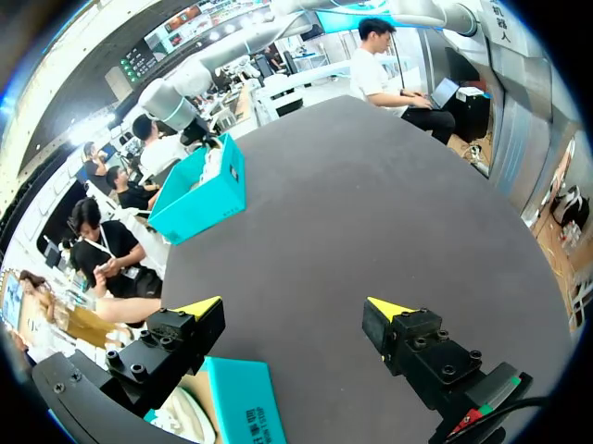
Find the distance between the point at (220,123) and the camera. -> 219.1 cm.
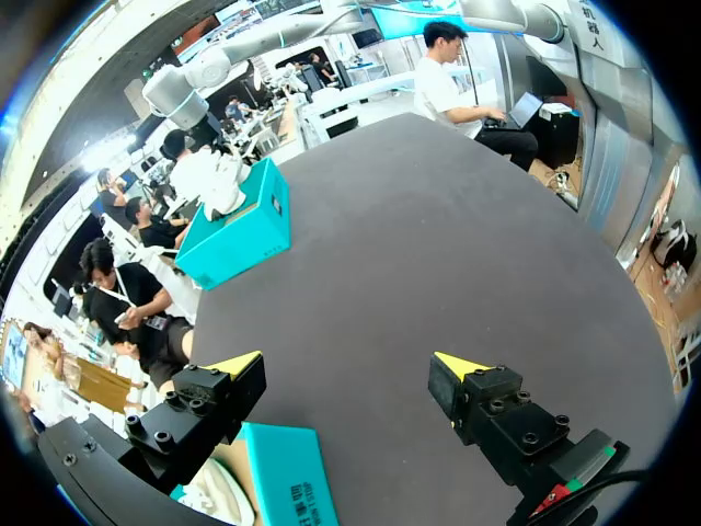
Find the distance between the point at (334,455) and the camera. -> 24.9 cm.
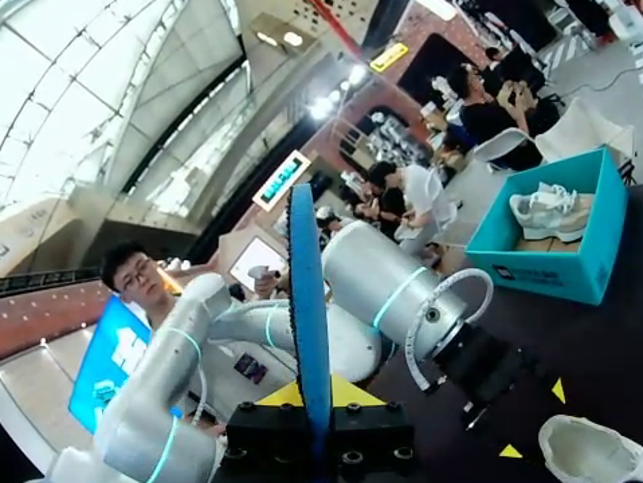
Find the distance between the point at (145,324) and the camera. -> 111.0 cm.
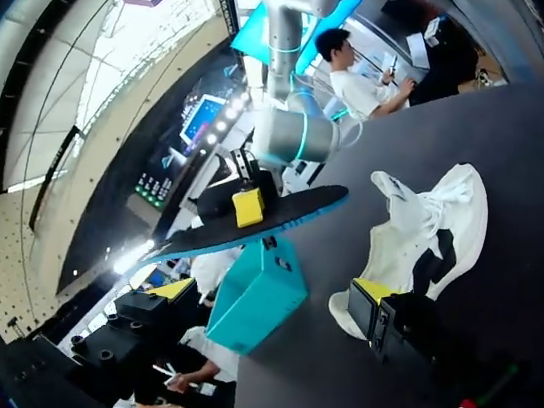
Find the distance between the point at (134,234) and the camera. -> 575.6 cm.
